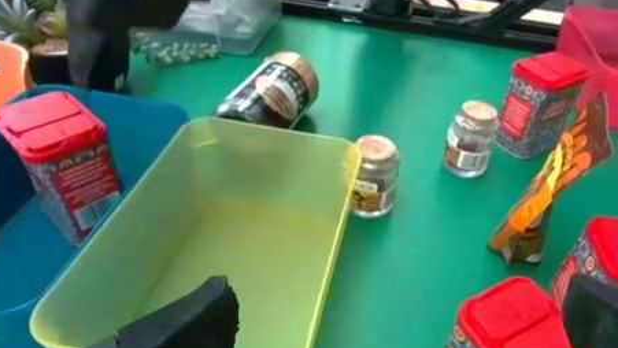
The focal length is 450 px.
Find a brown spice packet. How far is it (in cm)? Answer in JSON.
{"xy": [581, 150], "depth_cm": 26.1}
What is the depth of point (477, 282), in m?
0.320
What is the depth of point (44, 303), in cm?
20.2
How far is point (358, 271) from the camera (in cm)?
31.8
